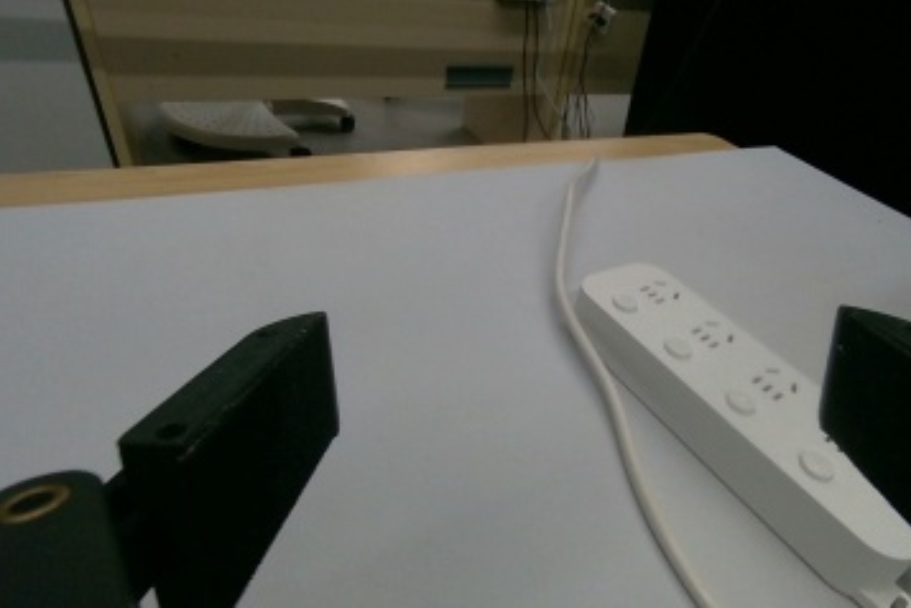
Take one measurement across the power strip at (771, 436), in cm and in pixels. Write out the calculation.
Physical size ~ 19.8 cm
Edge pixels: (603, 272), (906, 568)
Size in pixels = sqrt((906 - 603)**2 + (568 - 272)**2) = 424 px
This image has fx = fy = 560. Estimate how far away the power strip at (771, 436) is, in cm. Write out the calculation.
Distance from the camera = focal length * physical size / size in pixels = 560 * 19.8 / 424 = 26.2 cm
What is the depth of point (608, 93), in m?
1.761
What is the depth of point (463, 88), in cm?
154.4
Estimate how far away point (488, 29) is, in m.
1.480
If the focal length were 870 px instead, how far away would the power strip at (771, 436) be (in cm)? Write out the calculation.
Distance from the camera = focal length * physical size / size in pixels = 870 * 19.8 / 424 = 40.6 cm
